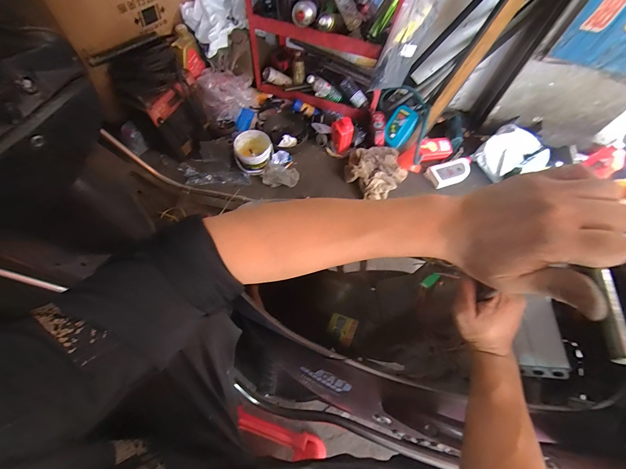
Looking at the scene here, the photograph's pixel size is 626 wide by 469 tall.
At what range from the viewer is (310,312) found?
2.886 feet

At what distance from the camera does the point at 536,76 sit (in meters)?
1.258

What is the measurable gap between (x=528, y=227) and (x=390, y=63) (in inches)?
45.30

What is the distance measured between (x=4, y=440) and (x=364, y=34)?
146.8 centimetres

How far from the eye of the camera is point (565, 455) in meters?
0.306

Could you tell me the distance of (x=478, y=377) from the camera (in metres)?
0.334

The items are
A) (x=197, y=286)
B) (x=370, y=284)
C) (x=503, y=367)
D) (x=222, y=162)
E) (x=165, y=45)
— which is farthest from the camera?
(x=222, y=162)

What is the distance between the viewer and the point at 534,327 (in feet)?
1.409

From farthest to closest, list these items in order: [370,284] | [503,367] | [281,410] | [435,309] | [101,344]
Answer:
[370,284], [281,410], [435,309], [503,367], [101,344]

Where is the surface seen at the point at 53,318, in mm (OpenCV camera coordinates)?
(-180, 58, 197)

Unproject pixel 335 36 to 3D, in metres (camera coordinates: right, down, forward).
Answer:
(0.097, -0.850, 1.216)

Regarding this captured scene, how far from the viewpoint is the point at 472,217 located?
24.0 cm

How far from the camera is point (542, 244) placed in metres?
0.199

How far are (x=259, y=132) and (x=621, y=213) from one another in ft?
4.251

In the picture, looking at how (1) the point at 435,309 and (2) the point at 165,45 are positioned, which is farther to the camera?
(2) the point at 165,45

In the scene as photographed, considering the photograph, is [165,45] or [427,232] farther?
[165,45]

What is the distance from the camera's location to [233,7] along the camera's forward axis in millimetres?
1169

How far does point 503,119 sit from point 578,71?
320 mm

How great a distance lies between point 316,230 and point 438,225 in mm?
106

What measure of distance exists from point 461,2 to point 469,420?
1590mm

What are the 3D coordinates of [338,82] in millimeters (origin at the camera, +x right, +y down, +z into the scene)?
(134, -793, 1475)

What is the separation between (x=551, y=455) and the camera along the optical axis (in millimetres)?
312

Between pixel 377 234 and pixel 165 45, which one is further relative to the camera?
pixel 165 45
